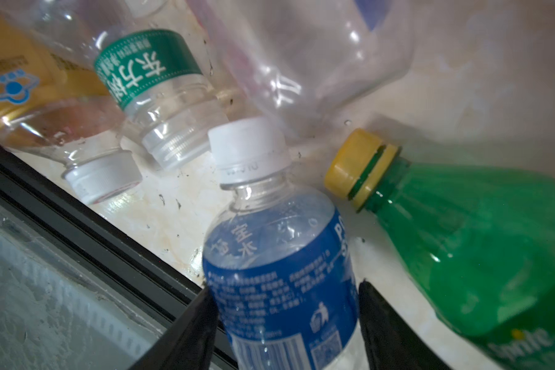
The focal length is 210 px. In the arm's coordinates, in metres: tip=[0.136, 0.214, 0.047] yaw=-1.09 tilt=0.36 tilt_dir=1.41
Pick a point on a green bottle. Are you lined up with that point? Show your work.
Green bottle: pixel (488, 230)
Where the gripper would land: (285, 293)
Gap right in the image: about 0.064 m
Gap up in the image: about 0.043 m
Image right, in the arm's axes = (cos(yaw), sin(yaw)) = (cos(-1.09), sin(-1.09)) = (0.462, -0.887)
Image up, in the arm's axes = (-sin(yaw), cos(yaw)) = (0.887, 0.462)
Move = gap right * image right + gap up * image up = 0.064 * (0.462, -0.887) + 0.043 * (0.887, 0.462) = (0.068, -0.037) m
Target = tip + move = (0.136, 0.214) + (0.068, -0.037) = (0.204, 0.177) m
Distance to move = sqrt(0.068^2 + (-0.037)^2) = 0.077 m
Lined up (within 0.02 m)? 0.077 >= 0.02, so no
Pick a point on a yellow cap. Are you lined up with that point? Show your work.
Yellow cap: pixel (356, 153)
Where the gripper would land: (285, 293)
Gap right in the image: about 0.026 m
Gap up in the image: about 0.061 m
Image right, in the arm's axes = (cos(yaw), sin(yaw)) = (cos(-1.09), sin(-1.09)) = (0.462, -0.887)
Image up, in the arm's axes = (-sin(yaw), cos(yaw)) = (0.887, 0.462)
Move = gap right * image right + gap up * image up = 0.026 * (0.462, -0.887) + 0.061 * (0.887, 0.462) = (0.066, 0.005) m
Target = tip + move = (0.136, 0.214) + (0.066, 0.005) = (0.202, 0.219) m
Distance to move = sqrt(0.066^2 + 0.005^2) = 0.066 m
Lined up (within 0.02 m)? 0.066 >= 0.02, so no
